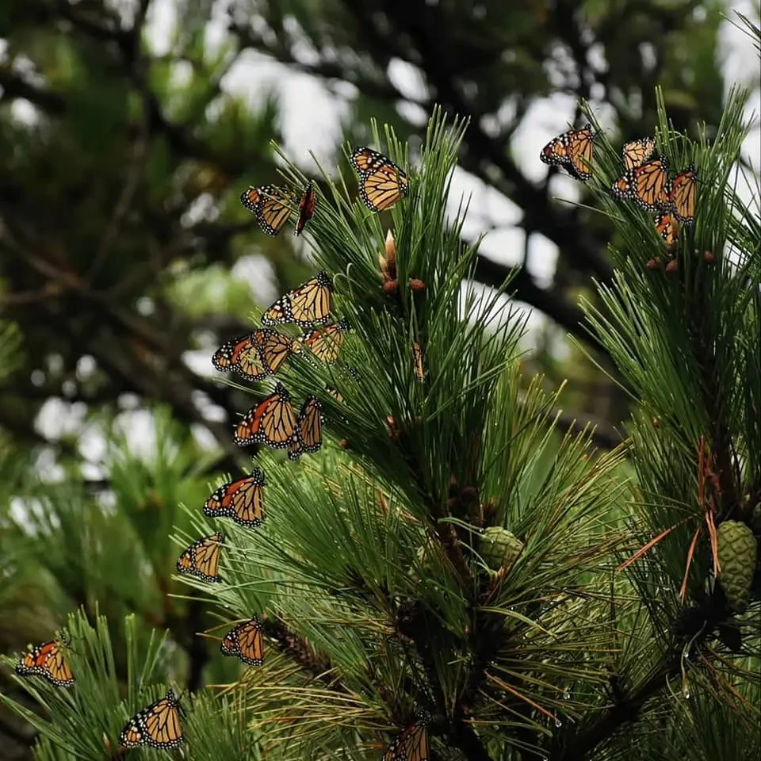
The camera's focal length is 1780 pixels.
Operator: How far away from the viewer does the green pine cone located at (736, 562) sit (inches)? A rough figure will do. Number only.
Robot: 48
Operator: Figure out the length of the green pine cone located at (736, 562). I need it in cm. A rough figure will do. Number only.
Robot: 6
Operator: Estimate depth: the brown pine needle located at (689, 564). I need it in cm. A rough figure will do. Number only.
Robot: 123
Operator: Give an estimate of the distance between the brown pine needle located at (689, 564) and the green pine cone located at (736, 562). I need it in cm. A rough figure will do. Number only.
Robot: 3
